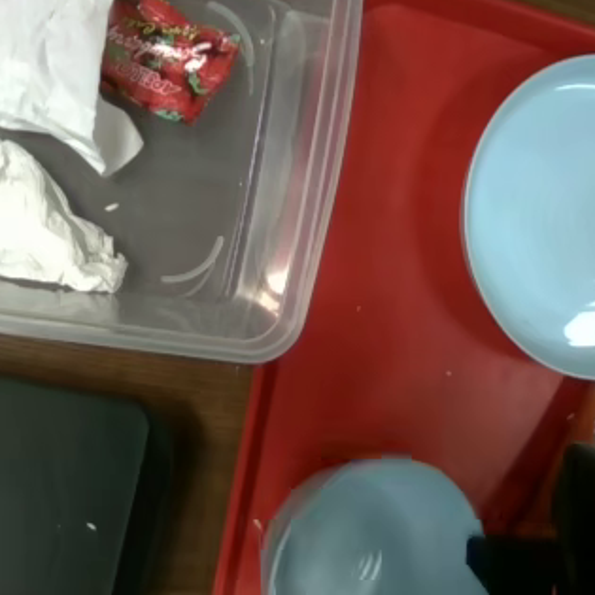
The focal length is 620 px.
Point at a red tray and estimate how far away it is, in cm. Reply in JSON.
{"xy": [405, 380], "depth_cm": 34.4}
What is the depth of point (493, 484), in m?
0.355
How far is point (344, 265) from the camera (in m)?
0.336
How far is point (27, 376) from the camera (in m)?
0.305
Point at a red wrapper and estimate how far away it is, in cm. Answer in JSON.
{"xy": [170, 55], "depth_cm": 29.6}
